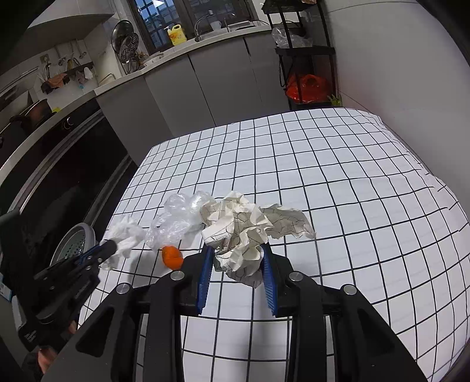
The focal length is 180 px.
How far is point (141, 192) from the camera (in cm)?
40.0
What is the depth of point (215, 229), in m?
0.102
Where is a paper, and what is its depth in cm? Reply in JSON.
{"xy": [237, 230], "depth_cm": 10.0}
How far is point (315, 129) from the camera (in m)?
0.371
